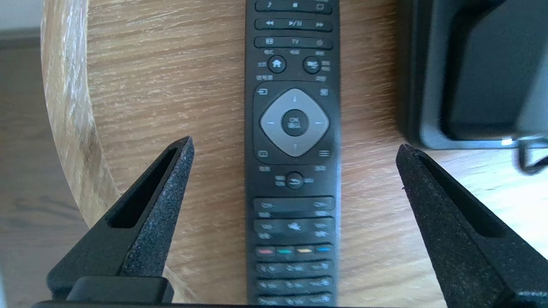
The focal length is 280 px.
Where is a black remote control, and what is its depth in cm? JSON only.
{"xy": [292, 26], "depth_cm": 14.6}
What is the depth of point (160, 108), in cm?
16.9
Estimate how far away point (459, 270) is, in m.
0.08
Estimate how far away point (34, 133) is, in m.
0.70
